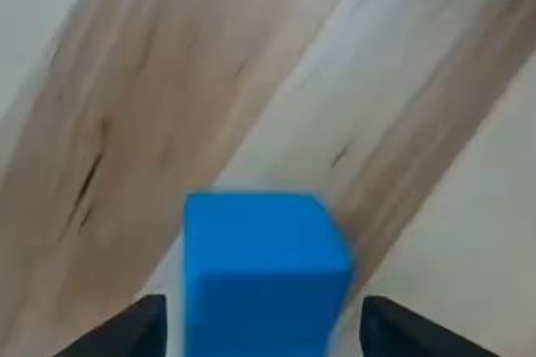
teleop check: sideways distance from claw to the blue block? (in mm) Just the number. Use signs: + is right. -4
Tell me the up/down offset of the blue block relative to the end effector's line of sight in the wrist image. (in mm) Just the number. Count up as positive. 5
